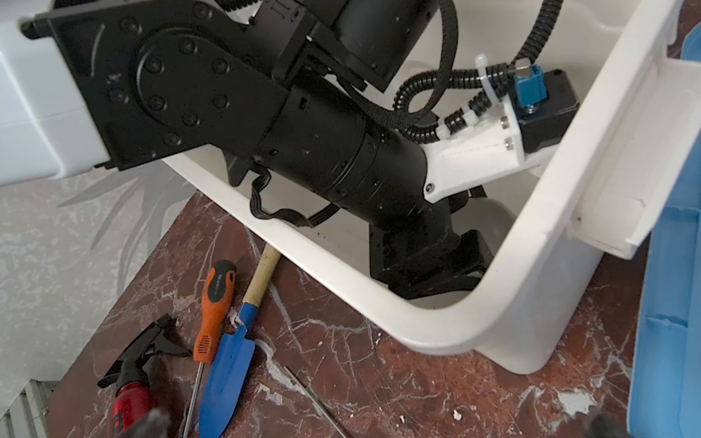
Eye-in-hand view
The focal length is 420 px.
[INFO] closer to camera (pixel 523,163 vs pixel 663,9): pixel 663,9
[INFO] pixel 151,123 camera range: 17 cm
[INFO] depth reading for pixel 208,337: 45 cm
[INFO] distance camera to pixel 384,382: 34 cm
